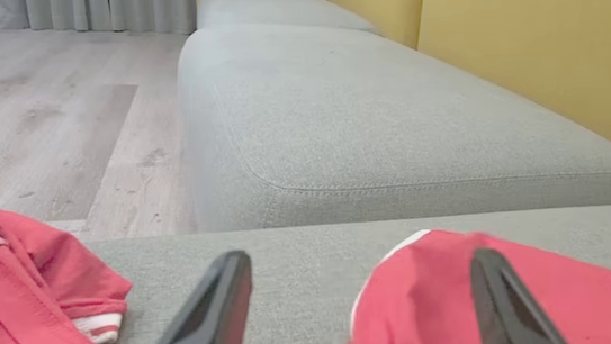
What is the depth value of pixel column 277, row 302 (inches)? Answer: About 11.7 in.
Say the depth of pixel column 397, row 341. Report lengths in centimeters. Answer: About 19.3 cm.
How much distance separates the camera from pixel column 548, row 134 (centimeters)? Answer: About 71.1 cm.
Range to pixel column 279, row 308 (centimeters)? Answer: About 29.2 cm.
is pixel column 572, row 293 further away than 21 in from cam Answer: No.
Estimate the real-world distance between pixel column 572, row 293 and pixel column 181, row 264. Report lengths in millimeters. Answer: About 229 mm.
